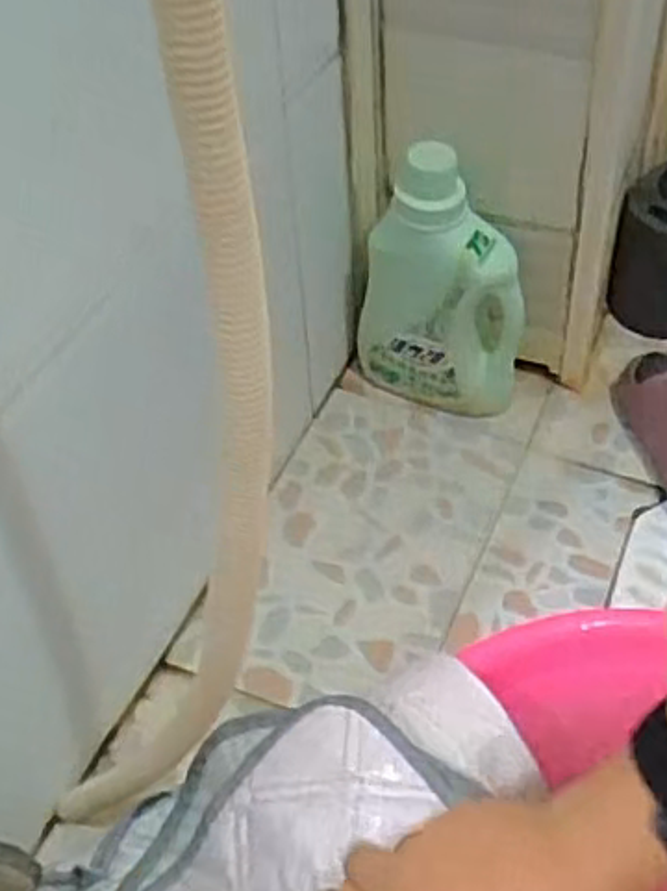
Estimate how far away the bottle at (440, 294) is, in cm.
89.8
